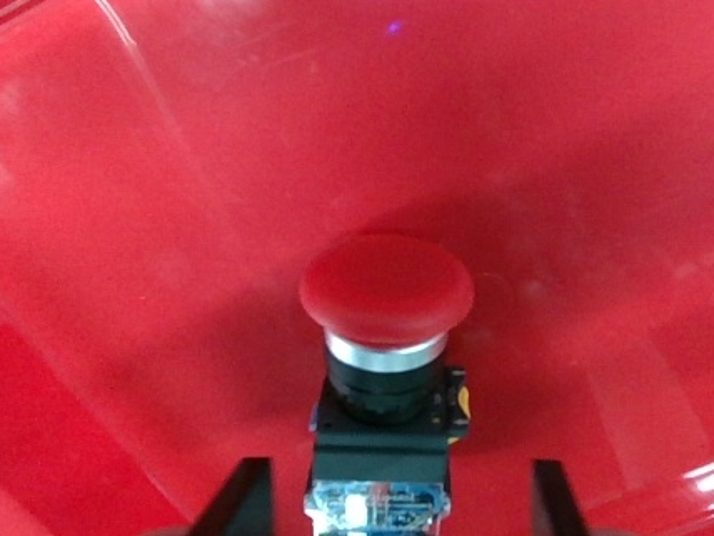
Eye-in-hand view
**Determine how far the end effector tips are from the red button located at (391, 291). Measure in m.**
0.057m.

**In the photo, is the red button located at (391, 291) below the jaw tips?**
No.

